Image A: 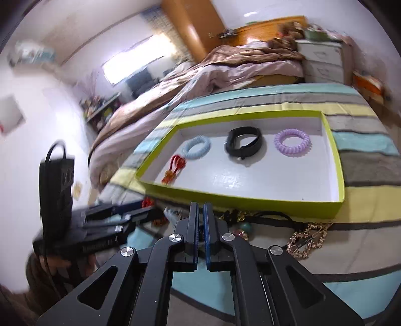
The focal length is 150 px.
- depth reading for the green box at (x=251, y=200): 5.2 inches
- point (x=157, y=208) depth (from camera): 7.4 inches
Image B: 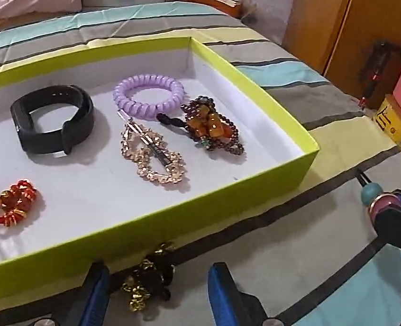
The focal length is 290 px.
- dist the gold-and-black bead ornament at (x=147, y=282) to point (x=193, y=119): 3.8 inches
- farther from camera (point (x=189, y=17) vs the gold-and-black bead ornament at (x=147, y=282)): point (x=189, y=17)
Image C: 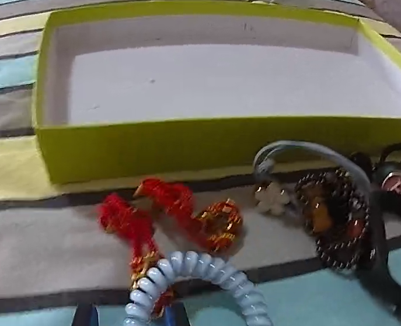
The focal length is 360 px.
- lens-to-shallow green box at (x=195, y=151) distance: 6.6 inches
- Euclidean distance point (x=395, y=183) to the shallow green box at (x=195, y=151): 4.6 inches
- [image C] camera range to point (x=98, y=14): 9.9 inches
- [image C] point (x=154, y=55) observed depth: 10.0 inches
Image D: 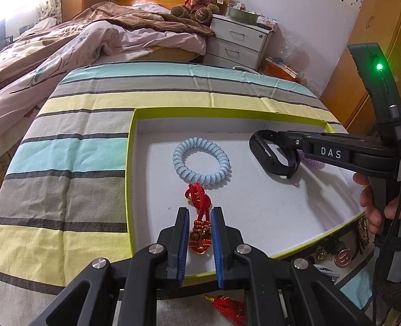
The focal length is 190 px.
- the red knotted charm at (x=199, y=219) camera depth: 5.3 inches
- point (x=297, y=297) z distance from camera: 1.9 inches
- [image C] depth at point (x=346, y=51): 12.6 inches
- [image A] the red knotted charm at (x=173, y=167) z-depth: 10.5 inches
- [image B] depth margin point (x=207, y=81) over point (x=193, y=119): 2.5 inches
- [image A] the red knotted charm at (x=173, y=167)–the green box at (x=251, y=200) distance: 6.5 inches
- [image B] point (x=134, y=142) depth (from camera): 6.8 inches
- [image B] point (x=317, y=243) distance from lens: 5.8 inches
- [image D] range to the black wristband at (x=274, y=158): 7.0 inches
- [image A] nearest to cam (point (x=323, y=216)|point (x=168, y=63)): point (x=323, y=216)
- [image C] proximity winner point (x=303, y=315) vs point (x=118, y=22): point (x=303, y=315)
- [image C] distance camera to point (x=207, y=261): 5.2 inches
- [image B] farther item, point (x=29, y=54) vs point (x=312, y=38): point (x=312, y=38)
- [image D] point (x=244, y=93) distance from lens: 12.2 inches
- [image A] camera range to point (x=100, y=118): 87.1 inches
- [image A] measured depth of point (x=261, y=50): 38.8 inches
